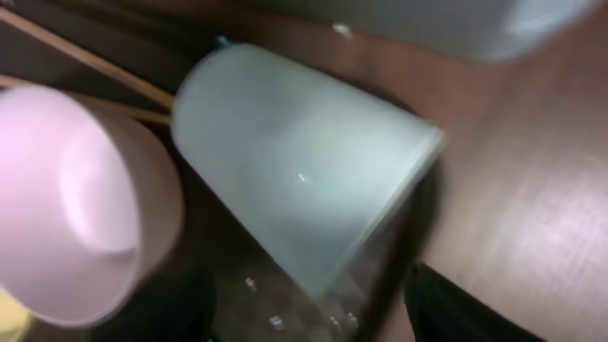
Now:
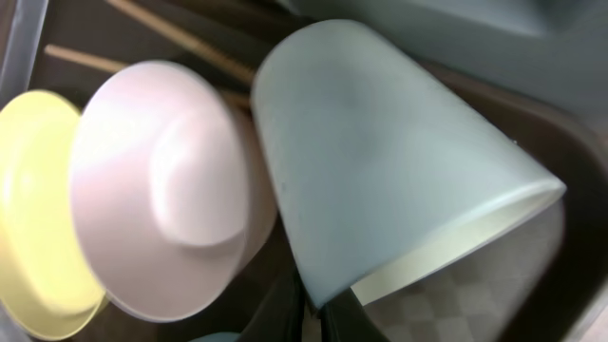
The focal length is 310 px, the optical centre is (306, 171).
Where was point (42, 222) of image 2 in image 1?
out of view
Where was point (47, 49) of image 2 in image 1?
out of view
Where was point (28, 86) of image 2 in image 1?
out of view
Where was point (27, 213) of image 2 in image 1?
out of view
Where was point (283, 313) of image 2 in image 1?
on the gripper
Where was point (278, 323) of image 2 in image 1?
on the gripper
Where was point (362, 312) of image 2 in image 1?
on the gripper
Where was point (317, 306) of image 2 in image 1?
on the gripper
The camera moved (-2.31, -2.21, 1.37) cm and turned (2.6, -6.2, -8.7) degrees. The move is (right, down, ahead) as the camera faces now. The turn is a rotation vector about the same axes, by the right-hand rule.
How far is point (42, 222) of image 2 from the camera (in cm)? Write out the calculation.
In image 1: out of view, so can't triangulate
Estimated depth ≈ 26.1 cm
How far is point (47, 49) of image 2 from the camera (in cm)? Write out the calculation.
In image 1: out of view, so can't triangulate
Estimated depth ≈ 25.2 cm
